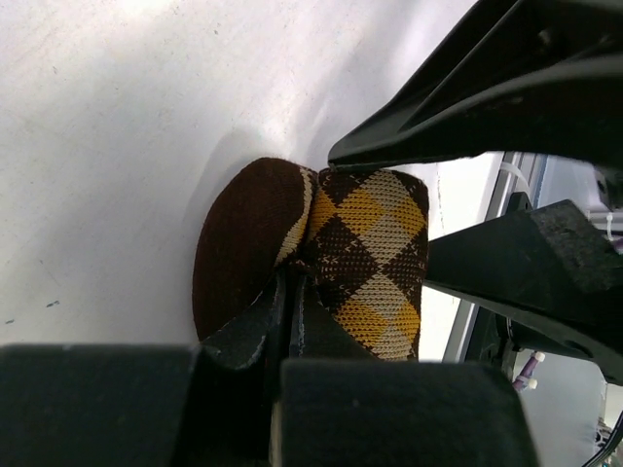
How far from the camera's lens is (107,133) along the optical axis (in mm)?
115

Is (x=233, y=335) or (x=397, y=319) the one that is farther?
(x=397, y=319)

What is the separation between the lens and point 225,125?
142 mm

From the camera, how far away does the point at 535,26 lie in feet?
0.335

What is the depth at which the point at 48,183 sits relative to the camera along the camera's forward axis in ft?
0.343

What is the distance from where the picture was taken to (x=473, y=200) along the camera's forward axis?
29.1cm

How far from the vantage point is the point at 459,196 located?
275 mm

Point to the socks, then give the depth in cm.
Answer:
(370, 257), 13.5 cm

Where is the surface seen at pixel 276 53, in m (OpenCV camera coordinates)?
(-0.014, -0.076, 0.159)

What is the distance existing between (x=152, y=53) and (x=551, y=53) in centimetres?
11.9

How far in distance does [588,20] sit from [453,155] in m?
0.038

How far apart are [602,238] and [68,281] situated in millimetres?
177

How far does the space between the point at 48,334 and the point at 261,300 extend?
0.060m

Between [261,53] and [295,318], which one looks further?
[261,53]

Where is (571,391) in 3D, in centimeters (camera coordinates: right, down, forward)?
(33.6, 20.0, 48.3)

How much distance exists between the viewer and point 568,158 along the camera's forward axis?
0.075 meters

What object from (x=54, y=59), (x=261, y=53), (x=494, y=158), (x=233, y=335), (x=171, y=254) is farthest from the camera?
(x=494, y=158)

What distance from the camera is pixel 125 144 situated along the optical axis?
4.65 inches
